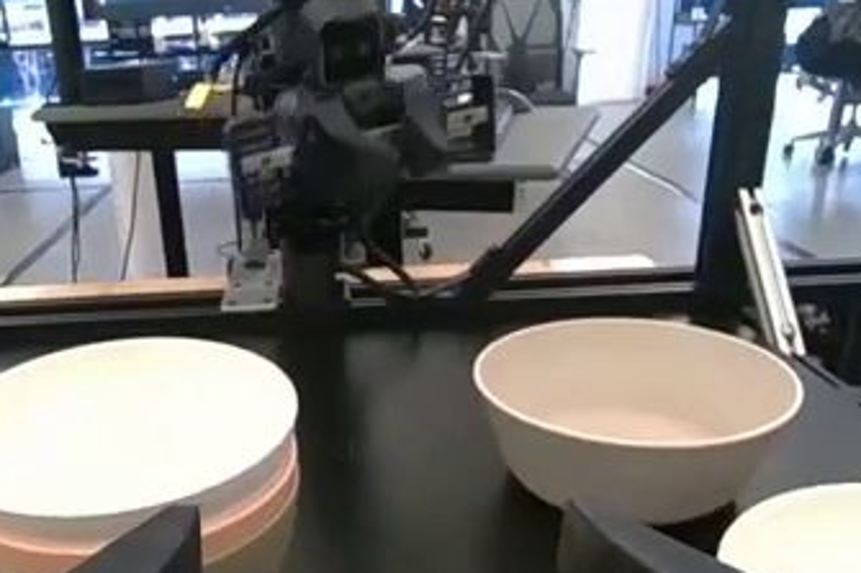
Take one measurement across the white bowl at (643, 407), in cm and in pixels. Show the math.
Actual size ~ 16.0 cm
Opposite edges: (478, 387), (769, 443)
Apparent size = sqrt((769 - 478)**2 + (443 - 387)**2) = 296 px
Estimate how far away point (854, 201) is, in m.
3.939
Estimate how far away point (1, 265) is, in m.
4.512
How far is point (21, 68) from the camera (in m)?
5.814
